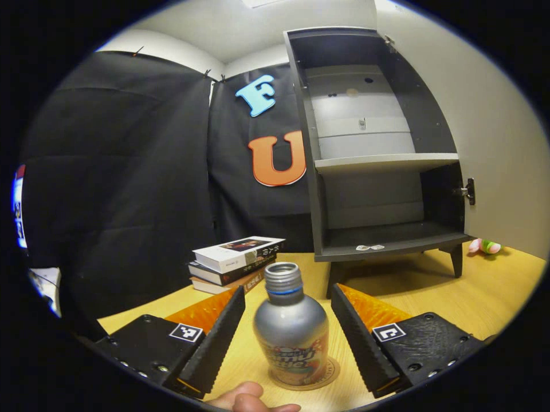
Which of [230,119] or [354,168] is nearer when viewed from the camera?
[354,168]

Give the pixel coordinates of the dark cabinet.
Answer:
[380,171]

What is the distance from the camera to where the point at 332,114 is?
55.5 centimetres

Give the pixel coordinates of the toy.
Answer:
(482, 246)

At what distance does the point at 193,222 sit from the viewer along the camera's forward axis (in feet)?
2.669

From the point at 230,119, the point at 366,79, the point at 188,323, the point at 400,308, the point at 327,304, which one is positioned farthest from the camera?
the point at 230,119

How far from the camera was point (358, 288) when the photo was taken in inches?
14.21

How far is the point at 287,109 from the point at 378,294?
3.150 ft

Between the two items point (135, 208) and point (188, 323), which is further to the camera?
point (135, 208)

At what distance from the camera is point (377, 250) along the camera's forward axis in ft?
0.956

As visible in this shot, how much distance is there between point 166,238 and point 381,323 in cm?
84.3

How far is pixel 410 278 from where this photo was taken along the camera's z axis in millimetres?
333

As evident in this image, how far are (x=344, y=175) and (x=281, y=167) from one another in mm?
391

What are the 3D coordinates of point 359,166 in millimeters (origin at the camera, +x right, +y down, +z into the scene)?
(166, -90, 329)

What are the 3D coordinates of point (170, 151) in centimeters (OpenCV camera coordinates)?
(-50.8, -29.6, 74.2)

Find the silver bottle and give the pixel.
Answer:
[290,332]

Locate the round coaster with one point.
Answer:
(329,372)

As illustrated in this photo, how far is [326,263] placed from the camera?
0.571m

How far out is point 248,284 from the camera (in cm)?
42.8

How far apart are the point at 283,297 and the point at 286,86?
3.684ft

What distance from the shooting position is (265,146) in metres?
0.845
